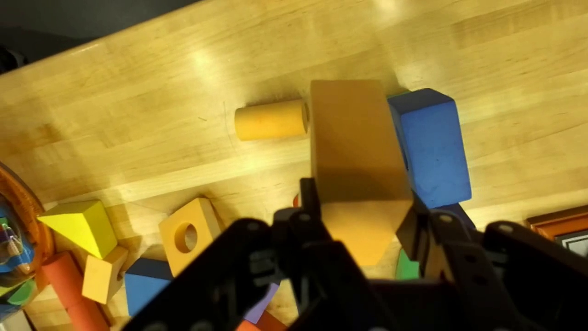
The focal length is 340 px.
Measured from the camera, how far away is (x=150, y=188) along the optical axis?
451 millimetres

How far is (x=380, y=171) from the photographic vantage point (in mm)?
137

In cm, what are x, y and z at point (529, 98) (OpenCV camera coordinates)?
(24.6, -7.0, 35.2)

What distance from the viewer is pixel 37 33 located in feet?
4.826

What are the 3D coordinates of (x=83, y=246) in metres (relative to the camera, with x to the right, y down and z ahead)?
(-0.282, 0.108, 0.452)

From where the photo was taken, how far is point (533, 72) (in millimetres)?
344

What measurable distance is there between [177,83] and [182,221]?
0.170 meters

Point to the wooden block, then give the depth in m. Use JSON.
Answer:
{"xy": [356, 138], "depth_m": 0.146}

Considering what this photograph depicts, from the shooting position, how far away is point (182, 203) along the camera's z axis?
1.486ft

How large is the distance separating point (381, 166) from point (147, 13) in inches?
60.53

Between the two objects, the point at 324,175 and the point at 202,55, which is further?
the point at 202,55

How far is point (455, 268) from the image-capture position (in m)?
0.091

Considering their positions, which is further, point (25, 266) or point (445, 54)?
point (25, 266)

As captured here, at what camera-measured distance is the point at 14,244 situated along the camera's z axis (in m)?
0.451

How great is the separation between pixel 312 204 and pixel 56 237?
518 millimetres

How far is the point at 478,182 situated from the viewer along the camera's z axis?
0.389 metres

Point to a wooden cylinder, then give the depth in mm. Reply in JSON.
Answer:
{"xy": [271, 120], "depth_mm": 358}

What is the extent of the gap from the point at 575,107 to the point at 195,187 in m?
0.440

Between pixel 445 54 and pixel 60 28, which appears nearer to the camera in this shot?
pixel 445 54

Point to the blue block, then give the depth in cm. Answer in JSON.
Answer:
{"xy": [436, 151], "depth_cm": 23.2}
